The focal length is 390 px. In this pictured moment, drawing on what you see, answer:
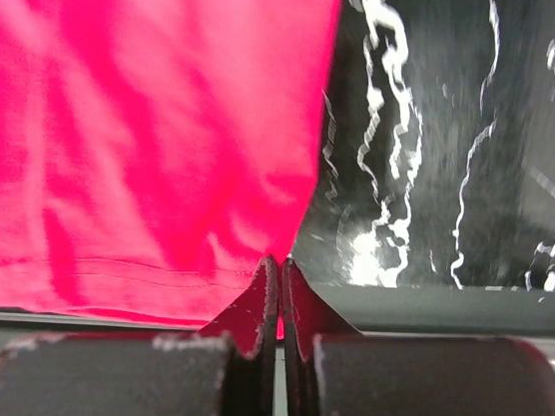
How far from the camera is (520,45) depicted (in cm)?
17.6

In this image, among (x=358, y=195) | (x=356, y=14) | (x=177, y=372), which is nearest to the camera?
(x=177, y=372)

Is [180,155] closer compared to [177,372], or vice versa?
[177,372]

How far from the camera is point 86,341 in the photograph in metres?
0.03

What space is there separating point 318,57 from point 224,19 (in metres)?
0.05

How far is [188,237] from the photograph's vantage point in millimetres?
197

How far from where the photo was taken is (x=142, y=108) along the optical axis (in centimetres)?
19.5

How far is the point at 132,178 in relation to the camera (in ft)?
0.65

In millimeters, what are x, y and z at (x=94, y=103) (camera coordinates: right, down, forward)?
(-91, -52, 195)

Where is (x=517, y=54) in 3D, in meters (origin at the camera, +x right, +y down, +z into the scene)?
(0.110, -0.071, 0.177)

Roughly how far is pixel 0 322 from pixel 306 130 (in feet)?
0.83

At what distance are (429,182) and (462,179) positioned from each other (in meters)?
0.02

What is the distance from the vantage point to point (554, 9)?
17.0 cm

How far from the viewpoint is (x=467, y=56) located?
0.18m

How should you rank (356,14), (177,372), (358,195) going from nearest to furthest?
(177,372)
(356,14)
(358,195)

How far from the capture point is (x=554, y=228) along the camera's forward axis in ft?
0.64

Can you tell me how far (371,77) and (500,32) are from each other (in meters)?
0.06

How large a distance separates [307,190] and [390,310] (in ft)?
0.29

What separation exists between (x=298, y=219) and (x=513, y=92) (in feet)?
0.39

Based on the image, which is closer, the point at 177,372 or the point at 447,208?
the point at 177,372

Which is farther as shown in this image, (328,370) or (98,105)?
(98,105)

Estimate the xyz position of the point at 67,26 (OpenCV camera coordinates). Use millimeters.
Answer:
(-100, -87, 188)

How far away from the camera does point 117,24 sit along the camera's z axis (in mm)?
187
